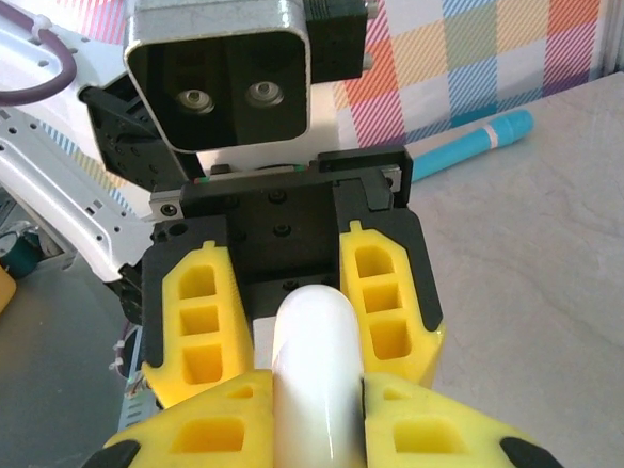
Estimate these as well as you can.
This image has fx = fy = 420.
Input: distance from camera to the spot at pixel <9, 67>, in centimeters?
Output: Roughly 25.0 cm.
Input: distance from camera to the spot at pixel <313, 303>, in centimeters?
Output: Roughly 9.5 cm.
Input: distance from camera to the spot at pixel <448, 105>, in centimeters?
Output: Roughly 75.1 cm.
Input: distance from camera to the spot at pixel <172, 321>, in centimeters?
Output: Roughly 11.5 cm.
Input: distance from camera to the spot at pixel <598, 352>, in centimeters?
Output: Roughly 37.9 cm.
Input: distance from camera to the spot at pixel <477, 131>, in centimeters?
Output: Roughly 62.2 cm.
